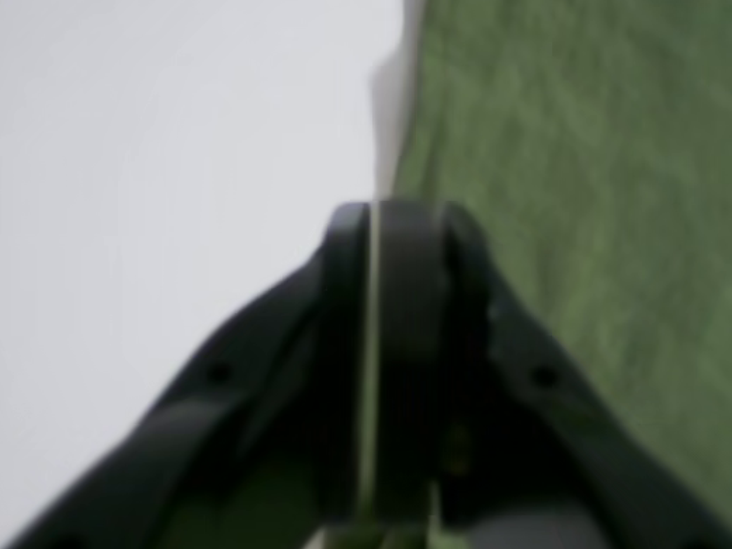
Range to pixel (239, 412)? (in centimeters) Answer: It's about 8.0 centimeters away.
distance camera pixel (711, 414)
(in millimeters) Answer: Approximately 241 millimeters.
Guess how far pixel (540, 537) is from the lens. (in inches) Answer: I'd say 3.1 inches.
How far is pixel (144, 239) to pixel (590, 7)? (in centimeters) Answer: That's roughly 17.7 centimeters.
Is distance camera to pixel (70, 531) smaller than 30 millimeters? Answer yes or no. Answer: No
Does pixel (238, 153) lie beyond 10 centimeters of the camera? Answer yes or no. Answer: Yes
